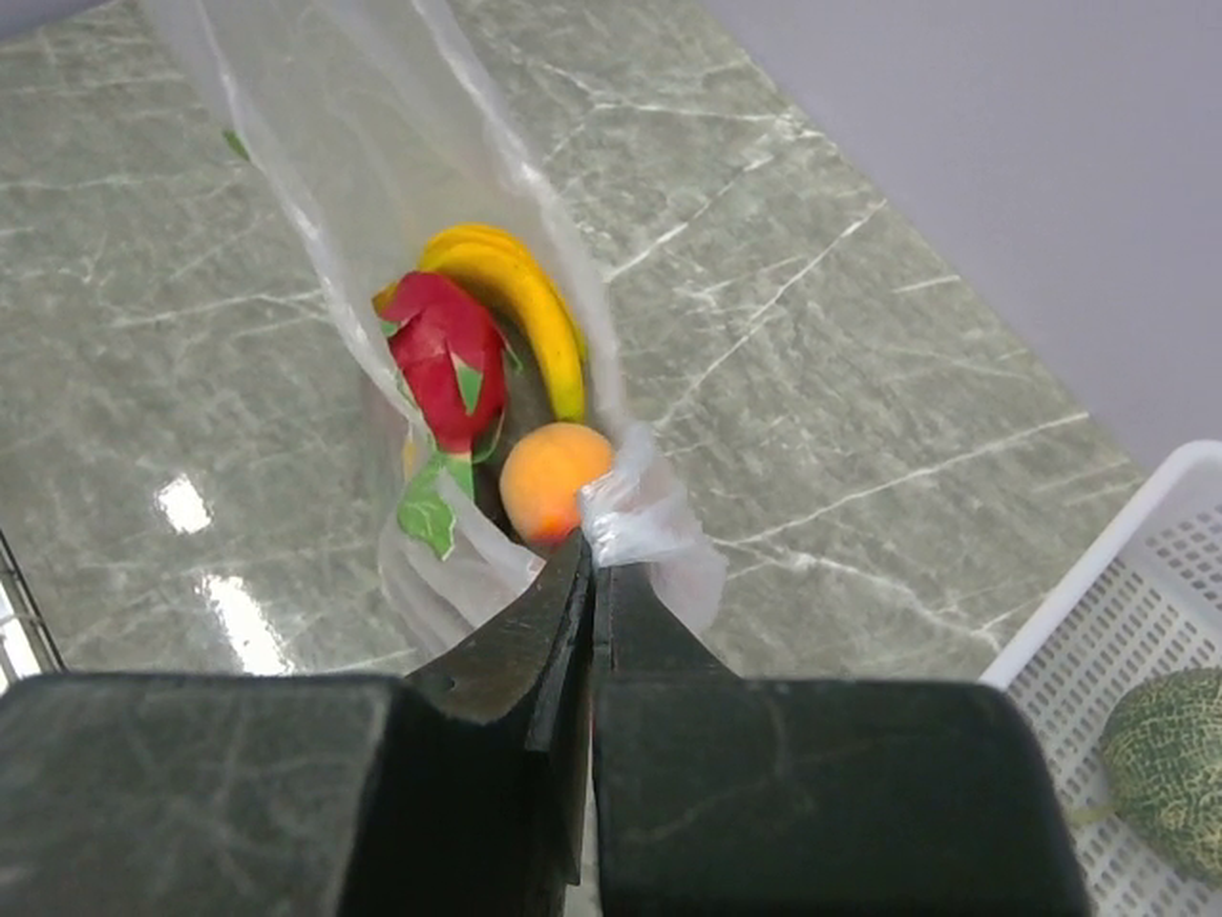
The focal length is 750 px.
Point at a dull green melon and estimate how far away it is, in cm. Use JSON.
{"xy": [1159, 746], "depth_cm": 41.4}
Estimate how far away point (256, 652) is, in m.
0.474
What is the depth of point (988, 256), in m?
0.596
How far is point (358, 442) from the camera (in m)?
0.529
